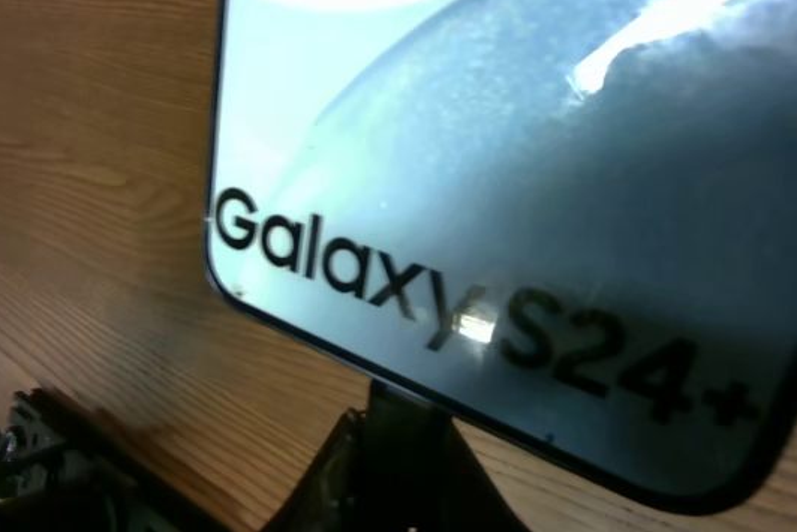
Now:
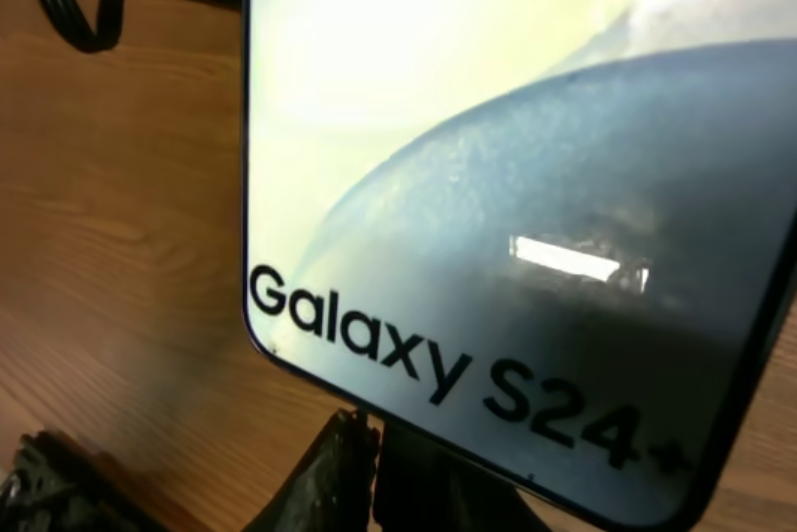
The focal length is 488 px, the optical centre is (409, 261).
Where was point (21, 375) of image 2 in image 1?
[12, 332]
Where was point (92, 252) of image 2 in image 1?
[75, 201]
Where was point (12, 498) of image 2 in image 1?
[9, 453]
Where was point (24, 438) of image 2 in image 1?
[18, 395]
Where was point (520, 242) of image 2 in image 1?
moved
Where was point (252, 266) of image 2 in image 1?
moved
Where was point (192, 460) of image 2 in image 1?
[188, 412]
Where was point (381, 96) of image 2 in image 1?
out of view
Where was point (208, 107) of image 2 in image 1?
[189, 35]
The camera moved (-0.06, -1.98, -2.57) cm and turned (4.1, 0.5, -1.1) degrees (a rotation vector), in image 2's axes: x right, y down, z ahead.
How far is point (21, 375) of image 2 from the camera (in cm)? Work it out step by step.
In image 1: (12, 332)
Lens distortion: small
Corrected for the turn = (12, 332) rotated by (-4.1, -0.5, 1.1) degrees = (-2, 361)
Disparity in x = -2 - 21 = -23 px
Pixels from centre = -2 - 409 = -411 px
Depth = (focal length * move right - pixels from centre * move ahead) / disparity = (488 * (-0.06) - (-411) * (-2.57)) / (-23) = (-29.28 - 1056.27) / (-23) = -1085.55 / (-23) = 47.2 cm
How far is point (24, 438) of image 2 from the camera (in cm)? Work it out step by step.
In image 1: (18, 395)
Lens distortion: small
Corrected for the turn = (18, 395) rotated by (-4.1, -0.5, 1.1) degrees = (-1, 427)
Disparity in x = -1 - 24 = -25 px
Pixels from centre = -1 - 409 = -410 px
Depth = (focal length * move right - pixels from centre * move ahead) / disparity = (488 * (-0.06) - (-410) * (-2.57)) / (-25) = (-29.28 - 1053.7) / (-25) = -1082.98 / (-25) = 43.3 cm
